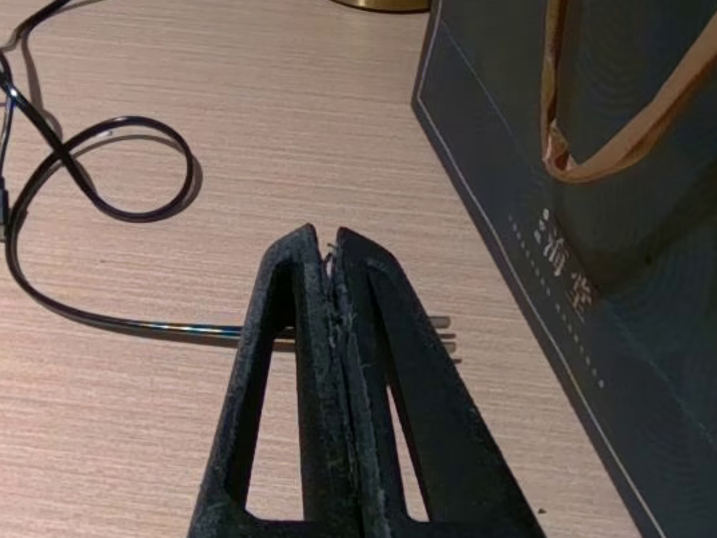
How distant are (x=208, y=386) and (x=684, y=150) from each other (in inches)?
7.02

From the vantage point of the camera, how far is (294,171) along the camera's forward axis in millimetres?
408

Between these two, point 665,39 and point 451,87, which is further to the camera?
point 451,87

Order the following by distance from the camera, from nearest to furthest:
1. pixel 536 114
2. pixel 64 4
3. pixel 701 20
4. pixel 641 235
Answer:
pixel 701 20
pixel 641 235
pixel 536 114
pixel 64 4

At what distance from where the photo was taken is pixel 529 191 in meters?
0.344

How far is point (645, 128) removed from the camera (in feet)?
0.744

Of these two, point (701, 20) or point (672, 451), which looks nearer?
point (701, 20)

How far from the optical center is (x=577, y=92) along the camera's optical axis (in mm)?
297

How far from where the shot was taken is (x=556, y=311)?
13.33 inches

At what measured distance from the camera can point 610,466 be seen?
318 mm

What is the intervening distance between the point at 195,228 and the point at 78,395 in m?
0.098

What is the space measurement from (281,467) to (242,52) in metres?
0.263

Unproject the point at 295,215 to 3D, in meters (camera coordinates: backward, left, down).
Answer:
(-0.388, 0.030, -0.024)

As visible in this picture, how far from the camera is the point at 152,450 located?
297 mm

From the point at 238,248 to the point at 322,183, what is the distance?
0.193 ft

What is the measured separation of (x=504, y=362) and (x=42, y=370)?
0.180m

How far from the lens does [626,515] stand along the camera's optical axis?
12.24 inches

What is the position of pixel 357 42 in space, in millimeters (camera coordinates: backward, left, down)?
(-490, 3, -127)

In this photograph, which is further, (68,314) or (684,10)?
(68,314)

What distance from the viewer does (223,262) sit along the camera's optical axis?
0.363 m

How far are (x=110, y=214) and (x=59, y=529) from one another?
0.150 meters

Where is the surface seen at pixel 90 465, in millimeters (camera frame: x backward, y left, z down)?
(-290, 94, 69)

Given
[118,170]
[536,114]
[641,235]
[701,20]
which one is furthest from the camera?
[118,170]
